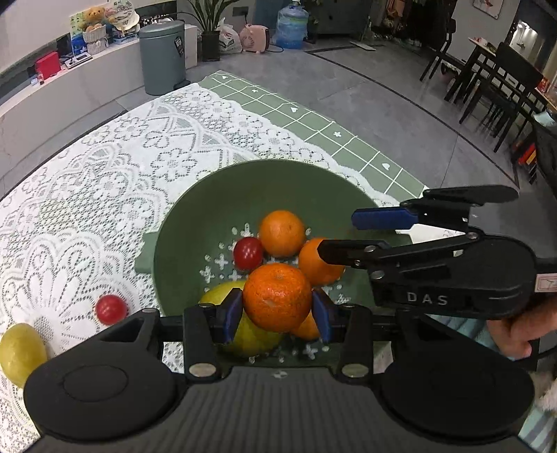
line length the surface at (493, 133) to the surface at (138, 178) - 292.7 centimeters
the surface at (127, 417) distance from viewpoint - 3.8 centimeters
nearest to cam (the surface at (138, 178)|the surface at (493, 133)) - the surface at (138, 178)
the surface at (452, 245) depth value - 11.5 centimeters
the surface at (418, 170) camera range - 110.1 centimeters
